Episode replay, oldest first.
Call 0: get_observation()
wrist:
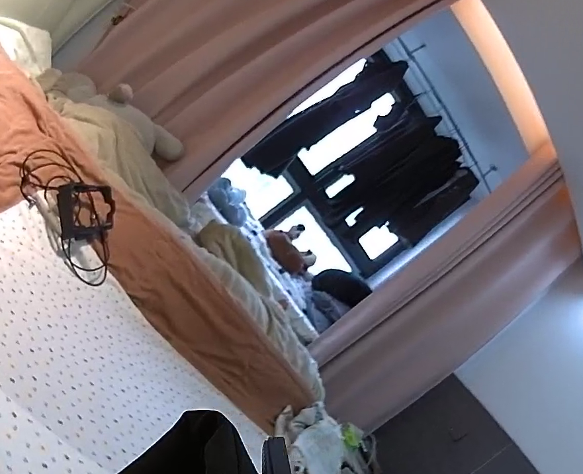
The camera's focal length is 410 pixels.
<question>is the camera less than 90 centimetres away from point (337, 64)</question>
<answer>no</answer>
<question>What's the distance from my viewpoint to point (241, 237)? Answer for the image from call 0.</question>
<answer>It's about 141 centimetres away.</answer>
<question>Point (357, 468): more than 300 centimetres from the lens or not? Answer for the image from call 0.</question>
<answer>no</answer>
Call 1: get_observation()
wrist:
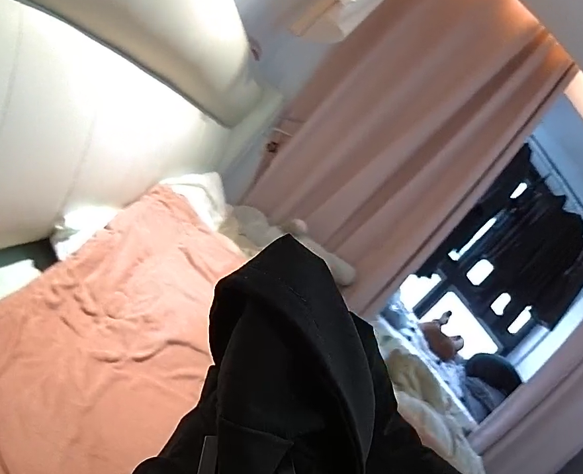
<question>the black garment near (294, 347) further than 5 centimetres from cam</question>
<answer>yes</answer>
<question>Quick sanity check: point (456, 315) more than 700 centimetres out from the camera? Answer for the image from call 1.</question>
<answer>no</answer>
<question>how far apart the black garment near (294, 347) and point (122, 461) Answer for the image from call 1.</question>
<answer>Approximately 46 centimetres.</answer>
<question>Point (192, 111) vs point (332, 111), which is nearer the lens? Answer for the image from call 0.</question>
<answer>Point (192, 111), by the look of it.</answer>
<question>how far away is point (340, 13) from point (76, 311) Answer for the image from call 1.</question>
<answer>That's roughly 119 centimetres.</answer>
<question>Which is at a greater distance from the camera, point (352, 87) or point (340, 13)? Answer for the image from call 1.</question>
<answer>That's point (352, 87).</answer>
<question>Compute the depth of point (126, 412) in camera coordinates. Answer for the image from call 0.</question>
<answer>Depth: 55 centimetres.</answer>
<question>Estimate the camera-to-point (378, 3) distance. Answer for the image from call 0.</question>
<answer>Roughly 159 centimetres.</answer>
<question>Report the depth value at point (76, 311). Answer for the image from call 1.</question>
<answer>It's about 60 centimetres away.</answer>
